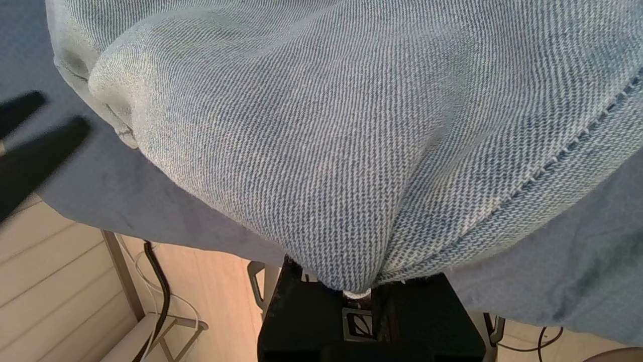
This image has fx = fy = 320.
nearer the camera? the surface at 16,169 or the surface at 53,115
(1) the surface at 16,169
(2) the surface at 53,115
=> (1) the surface at 16,169
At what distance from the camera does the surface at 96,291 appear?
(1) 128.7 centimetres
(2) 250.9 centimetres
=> (1) 128.7 centimetres
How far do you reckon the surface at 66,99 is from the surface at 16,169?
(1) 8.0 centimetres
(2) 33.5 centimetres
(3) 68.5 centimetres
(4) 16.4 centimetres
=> (4) 16.4 centimetres
